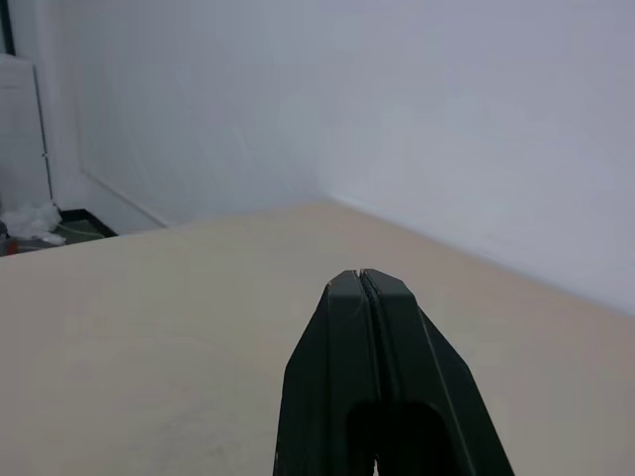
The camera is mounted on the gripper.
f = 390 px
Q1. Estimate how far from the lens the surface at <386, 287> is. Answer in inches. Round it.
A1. The surface at <386, 287> is at a depth of 3 inches.

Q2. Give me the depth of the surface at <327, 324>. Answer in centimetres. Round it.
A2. Relative to the camera, the surface at <327, 324> sits at a depth of 7 centimetres.

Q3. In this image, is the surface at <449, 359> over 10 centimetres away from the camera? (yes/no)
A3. No

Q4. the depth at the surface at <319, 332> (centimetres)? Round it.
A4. From the lens, the surface at <319, 332> is about 7 centimetres away.

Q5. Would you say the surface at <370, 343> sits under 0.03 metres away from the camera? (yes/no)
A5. No

